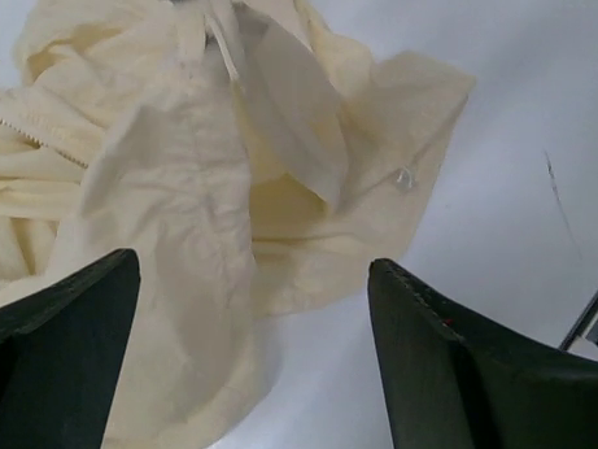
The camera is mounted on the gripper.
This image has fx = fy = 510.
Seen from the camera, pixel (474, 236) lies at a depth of 385 millimeters.
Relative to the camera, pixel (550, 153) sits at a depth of 410 millimeters.
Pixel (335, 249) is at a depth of 377 millimeters.
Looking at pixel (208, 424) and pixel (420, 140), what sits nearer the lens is pixel (208, 424).
